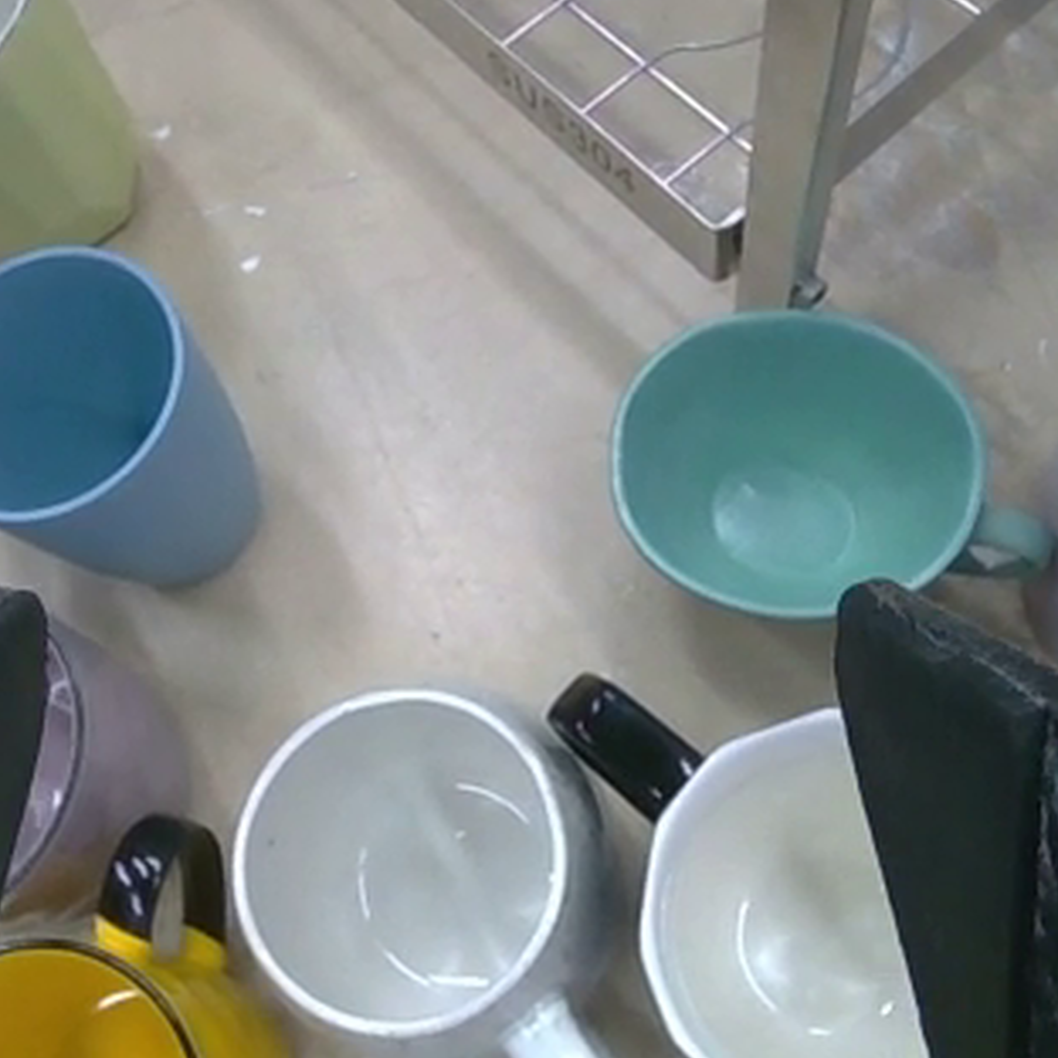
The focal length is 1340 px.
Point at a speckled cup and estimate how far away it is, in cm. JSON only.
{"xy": [425, 903], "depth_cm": 37.9}
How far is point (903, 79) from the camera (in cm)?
36.7
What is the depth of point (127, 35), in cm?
52.1
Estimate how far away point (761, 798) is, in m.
0.283
